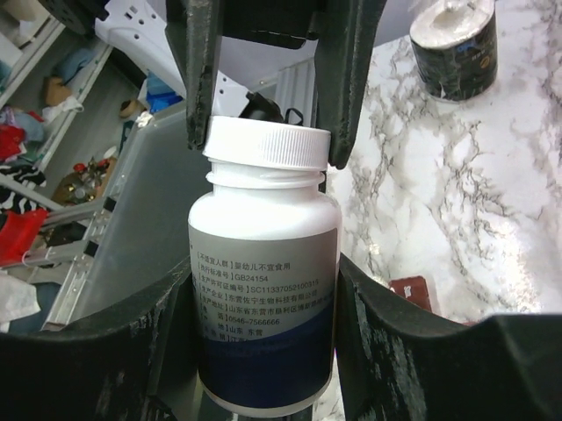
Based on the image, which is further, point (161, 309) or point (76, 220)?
point (76, 220)

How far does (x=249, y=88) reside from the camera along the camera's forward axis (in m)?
0.788

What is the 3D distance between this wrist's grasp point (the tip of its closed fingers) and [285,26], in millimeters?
102

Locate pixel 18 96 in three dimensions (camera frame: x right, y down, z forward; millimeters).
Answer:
(-1506, -658, 1940)

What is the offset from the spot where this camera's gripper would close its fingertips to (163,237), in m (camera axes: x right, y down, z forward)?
(-0.225, 0.029, 0.516)

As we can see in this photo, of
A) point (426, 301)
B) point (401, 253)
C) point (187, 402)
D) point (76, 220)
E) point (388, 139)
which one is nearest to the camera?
point (187, 402)

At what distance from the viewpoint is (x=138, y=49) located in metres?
0.413

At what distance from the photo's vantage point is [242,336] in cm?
10.1

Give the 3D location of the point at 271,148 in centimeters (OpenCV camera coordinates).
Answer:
(-0.3, -1.7, 9.2)

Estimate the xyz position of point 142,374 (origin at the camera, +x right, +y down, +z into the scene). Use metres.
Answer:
(-0.031, 0.036, 0.075)

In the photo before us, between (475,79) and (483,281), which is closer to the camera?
(483,281)

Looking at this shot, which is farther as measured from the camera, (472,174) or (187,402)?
(472,174)

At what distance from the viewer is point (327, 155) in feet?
0.348

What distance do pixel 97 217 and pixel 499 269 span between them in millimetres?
801

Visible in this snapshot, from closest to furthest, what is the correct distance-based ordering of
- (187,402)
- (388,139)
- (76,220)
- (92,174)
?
(187,402) → (388,139) → (76,220) → (92,174)

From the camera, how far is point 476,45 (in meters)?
0.416

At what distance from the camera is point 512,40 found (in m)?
0.498

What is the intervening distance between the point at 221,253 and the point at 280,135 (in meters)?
0.036

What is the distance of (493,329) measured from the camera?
0.129 feet

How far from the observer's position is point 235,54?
740 millimetres

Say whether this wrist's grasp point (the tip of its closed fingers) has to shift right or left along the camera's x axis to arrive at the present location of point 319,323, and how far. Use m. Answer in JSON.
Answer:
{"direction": "right", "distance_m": 0.017}

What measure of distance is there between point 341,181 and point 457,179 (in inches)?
6.36

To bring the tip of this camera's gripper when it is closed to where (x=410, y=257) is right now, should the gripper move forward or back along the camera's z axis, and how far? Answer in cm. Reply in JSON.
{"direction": "forward", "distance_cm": 26.4}

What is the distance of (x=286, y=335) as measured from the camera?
3.96 inches

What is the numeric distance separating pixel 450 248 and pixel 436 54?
0.246m

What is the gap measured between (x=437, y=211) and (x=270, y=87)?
0.477m

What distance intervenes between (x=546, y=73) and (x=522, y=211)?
21.0 cm
